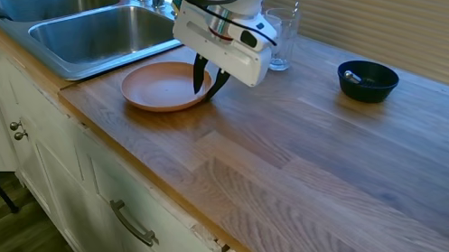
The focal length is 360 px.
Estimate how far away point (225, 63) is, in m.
0.652
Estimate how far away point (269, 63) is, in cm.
63.3
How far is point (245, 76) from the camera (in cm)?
64.0
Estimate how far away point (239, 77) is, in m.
0.647
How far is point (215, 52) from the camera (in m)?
0.655
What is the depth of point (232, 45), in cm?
63.1
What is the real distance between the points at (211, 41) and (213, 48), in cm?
1.4
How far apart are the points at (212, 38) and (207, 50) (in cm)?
2.6
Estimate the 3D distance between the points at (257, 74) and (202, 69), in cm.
13.2
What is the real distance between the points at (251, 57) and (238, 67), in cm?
3.7
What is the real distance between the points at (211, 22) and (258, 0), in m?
0.086
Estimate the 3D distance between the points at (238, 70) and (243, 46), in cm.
5.4
